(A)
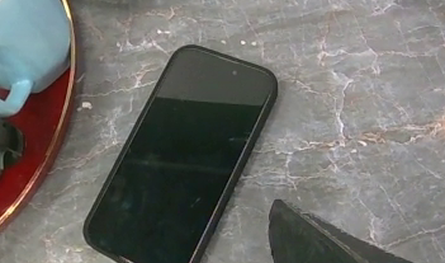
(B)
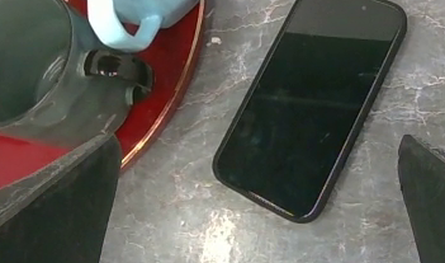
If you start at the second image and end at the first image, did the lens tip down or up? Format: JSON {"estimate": "up"}
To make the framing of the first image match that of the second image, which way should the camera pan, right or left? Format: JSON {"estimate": "left"}
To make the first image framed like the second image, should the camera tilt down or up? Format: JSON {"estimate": "down"}
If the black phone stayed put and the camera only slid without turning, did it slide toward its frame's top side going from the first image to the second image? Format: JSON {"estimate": "no"}
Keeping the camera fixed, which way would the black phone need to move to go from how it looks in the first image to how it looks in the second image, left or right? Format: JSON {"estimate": "right"}
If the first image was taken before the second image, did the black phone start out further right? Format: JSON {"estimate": "no"}
